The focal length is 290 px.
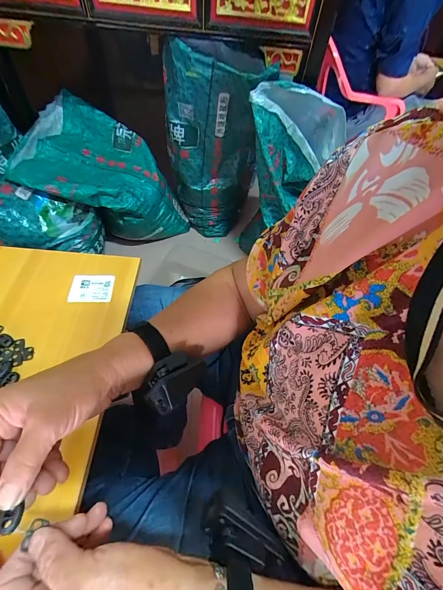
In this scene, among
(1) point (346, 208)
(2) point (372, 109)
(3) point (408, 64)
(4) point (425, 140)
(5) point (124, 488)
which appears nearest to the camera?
(4) point (425, 140)

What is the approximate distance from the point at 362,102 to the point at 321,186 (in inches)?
38.91

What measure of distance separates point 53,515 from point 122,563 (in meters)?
0.145

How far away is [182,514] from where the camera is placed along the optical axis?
33.2 cm

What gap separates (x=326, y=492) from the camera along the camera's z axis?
20.2 cm

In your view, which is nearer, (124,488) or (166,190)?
(124,488)

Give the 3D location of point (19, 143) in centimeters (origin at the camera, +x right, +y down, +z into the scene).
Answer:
(-61.3, -45.9, 89.0)

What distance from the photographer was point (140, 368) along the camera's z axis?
0.279 m

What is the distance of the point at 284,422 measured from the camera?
25.0 cm

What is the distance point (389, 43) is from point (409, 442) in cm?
107.3

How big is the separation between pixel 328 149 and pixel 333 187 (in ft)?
2.391

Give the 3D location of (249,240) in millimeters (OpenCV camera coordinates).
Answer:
(106, -207, 1102)

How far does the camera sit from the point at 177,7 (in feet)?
2.151

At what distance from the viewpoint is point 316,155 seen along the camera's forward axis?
0.866 meters

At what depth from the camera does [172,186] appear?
114.0 cm

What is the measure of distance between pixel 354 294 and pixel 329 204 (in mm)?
79

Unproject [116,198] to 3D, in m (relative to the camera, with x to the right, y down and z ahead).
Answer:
(-0.338, -0.312, 0.943)

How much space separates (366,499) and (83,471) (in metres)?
0.274

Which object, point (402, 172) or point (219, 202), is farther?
point (219, 202)

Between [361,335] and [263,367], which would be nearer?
[361,335]

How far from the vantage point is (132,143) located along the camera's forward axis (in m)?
1.032

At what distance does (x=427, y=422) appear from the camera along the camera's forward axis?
6.62 inches

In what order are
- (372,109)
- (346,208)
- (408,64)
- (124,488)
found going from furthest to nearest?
1. (372,109)
2. (408,64)
3. (124,488)
4. (346,208)
